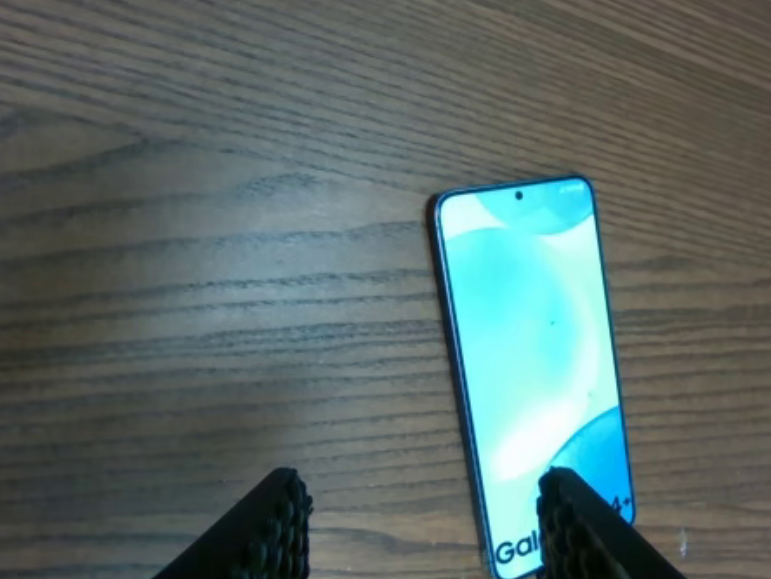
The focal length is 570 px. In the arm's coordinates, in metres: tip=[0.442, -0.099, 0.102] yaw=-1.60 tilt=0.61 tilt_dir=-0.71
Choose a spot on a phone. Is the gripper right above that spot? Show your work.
Phone: pixel (513, 230)
Where the gripper would land: (274, 396)
Error right in the picture ≈ 0.091 m
Error up in the picture ≈ 0.063 m
Picture right, in the arm's axes = (cos(yaw), sin(yaw)) = (cos(-1.60), sin(-1.60)) = (-0.029, -1.000)
Picture up, in the arm's axes = (-sin(yaw), cos(yaw)) = (1.000, -0.029)
Move = error right × picture right + error up × picture up = 0.091 × (-0.029, -1.000) + 0.063 × (1.000, -0.029) = (0.060, -0.093) m
Goal = tip + move = (0.442, -0.099) + (0.060, -0.093) = (0.502, -0.192) m
Length of the move = √(0.060² + (-0.093)²) = 0.111 m
Lined up (within 0.02 m)? 0.111 ≥ 0.02, so no
